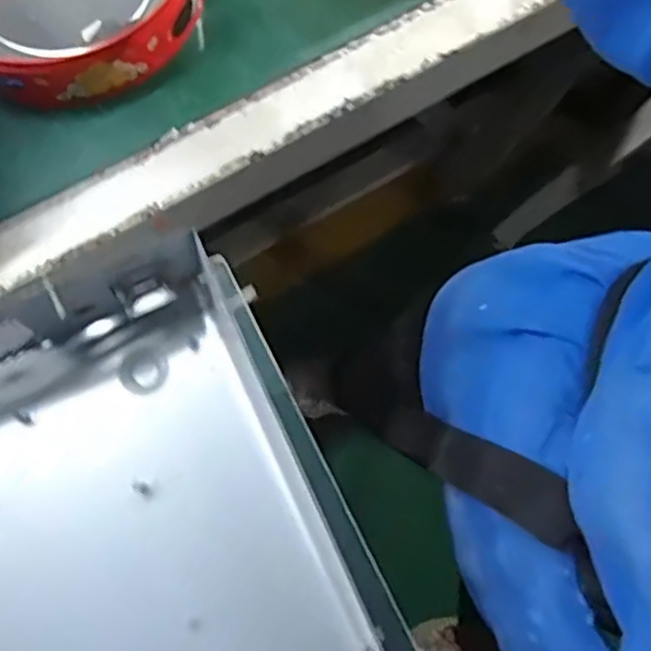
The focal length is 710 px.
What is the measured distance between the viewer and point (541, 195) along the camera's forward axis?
127.7cm

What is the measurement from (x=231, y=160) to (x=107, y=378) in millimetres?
190

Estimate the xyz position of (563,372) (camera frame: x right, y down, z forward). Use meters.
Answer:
(0.121, 0.022, 0.394)

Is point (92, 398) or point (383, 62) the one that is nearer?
point (92, 398)

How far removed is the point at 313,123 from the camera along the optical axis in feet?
1.776

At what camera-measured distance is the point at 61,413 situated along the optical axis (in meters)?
0.469

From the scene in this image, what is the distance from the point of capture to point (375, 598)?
19.00 inches

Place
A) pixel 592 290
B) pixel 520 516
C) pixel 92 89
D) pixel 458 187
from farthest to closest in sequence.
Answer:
pixel 458 187 > pixel 92 89 > pixel 592 290 > pixel 520 516

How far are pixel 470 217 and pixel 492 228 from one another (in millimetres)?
45

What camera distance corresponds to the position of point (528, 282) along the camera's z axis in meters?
0.452

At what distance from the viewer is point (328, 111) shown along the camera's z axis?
546mm

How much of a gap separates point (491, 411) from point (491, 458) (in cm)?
2.7

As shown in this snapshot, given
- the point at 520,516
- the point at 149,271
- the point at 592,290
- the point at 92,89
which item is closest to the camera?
the point at 520,516

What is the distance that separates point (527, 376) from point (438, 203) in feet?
3.052

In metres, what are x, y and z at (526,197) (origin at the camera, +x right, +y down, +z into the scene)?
(0.348, -0.229, 1.281)

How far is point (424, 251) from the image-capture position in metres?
1.359

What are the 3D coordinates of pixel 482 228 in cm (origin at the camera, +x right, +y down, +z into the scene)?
(28.4, -18.1, 133.1)

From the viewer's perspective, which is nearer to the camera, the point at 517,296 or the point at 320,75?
the point at 517,296

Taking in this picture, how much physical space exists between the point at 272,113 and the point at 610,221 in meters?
0.933

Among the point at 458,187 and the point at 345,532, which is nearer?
the point at 345,532

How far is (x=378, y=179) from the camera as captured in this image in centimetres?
126.4

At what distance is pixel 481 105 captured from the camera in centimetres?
116.1

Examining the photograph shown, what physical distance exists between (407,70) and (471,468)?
0.318 m
